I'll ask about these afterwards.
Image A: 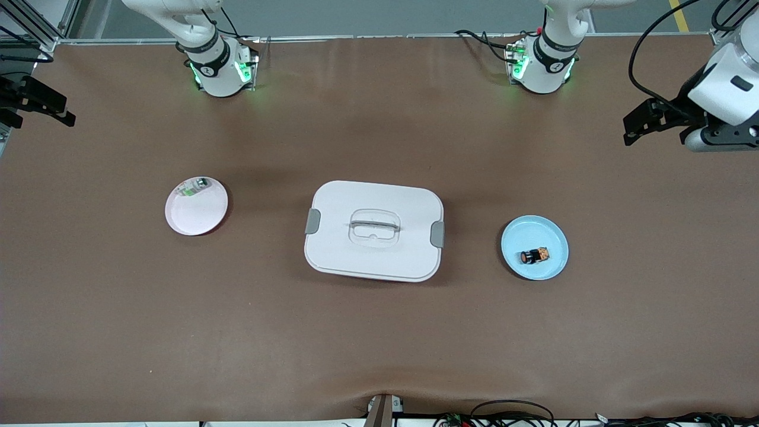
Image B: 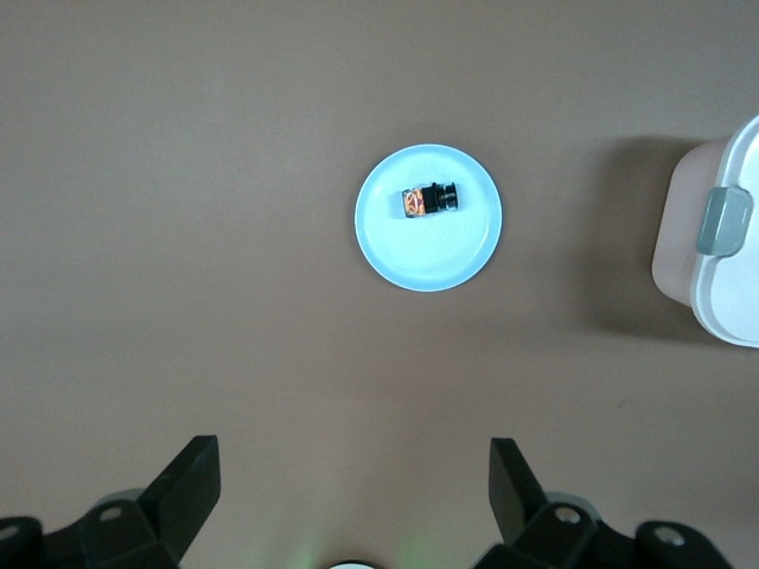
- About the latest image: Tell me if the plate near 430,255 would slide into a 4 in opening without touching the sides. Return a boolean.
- false
